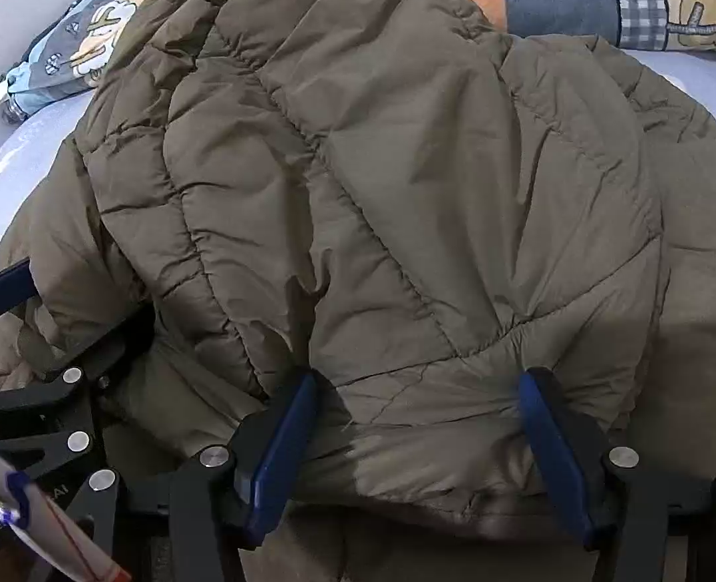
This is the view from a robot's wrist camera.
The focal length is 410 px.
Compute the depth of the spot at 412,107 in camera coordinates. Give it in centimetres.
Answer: Approximately 10.7 centimetres
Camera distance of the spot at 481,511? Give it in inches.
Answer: Approximately 3.5 inches
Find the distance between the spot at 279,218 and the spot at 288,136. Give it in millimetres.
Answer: Approximately 29 millimetres
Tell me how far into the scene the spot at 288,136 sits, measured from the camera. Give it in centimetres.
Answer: Approximately 12.0 centimetres
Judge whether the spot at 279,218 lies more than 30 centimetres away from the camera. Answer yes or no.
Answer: No
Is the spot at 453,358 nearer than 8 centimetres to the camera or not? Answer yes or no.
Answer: No
